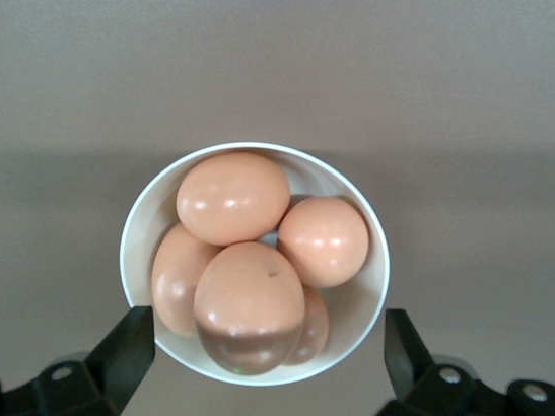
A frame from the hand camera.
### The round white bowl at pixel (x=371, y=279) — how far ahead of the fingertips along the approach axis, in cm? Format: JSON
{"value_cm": 2.9}

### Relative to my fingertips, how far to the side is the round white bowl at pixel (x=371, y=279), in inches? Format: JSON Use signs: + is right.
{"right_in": 1.9}

